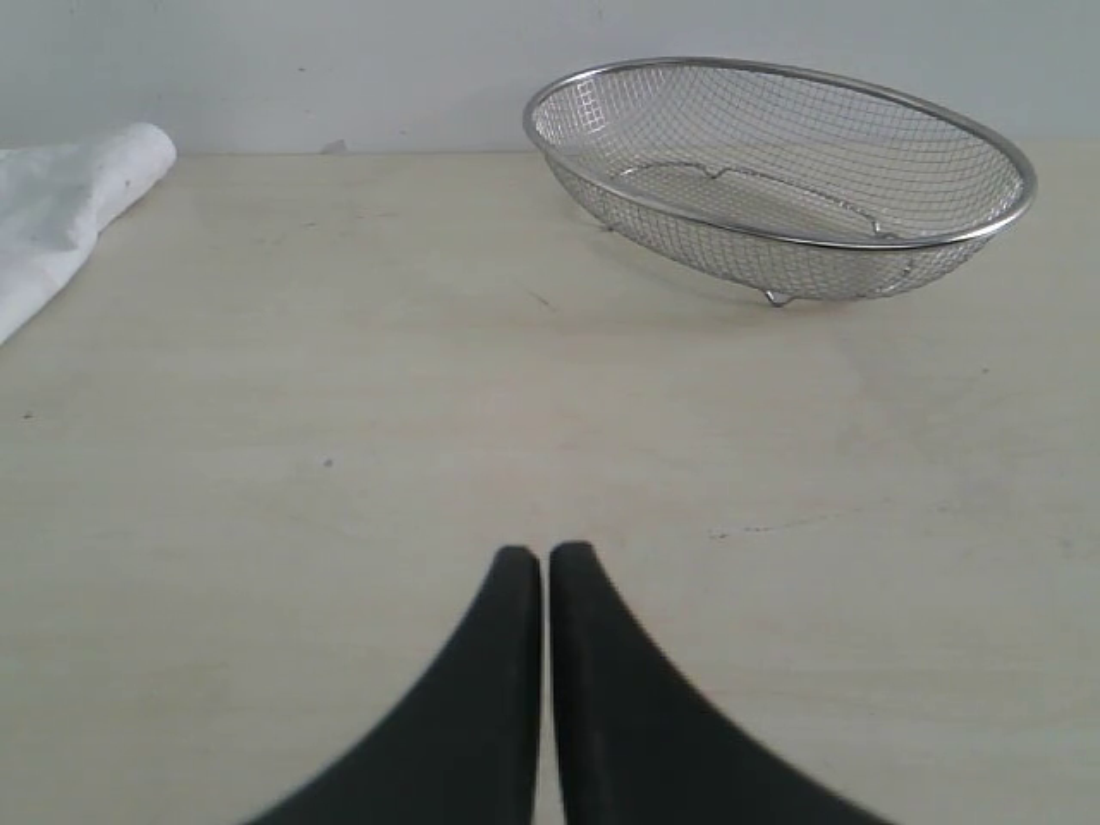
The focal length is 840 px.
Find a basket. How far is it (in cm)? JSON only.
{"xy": [782, 171], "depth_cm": 62.9}
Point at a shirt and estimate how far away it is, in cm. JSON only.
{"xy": [71, 198], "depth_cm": 56.9}
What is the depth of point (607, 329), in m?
0.473
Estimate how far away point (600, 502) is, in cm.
36.4
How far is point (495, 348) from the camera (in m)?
0.462
